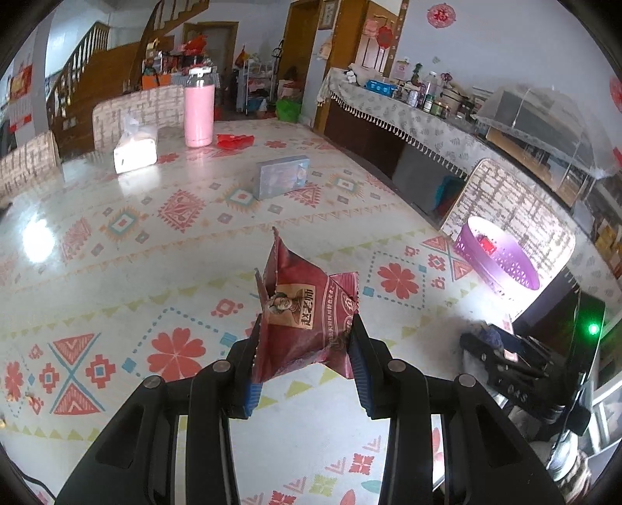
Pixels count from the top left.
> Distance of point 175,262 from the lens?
23.5 cm
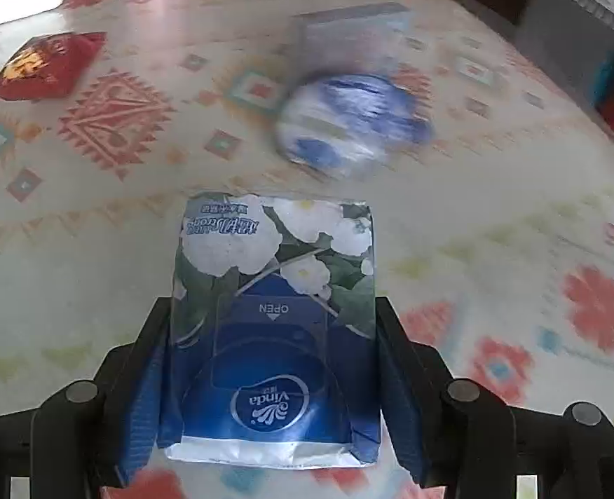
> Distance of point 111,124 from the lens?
22.9 cm
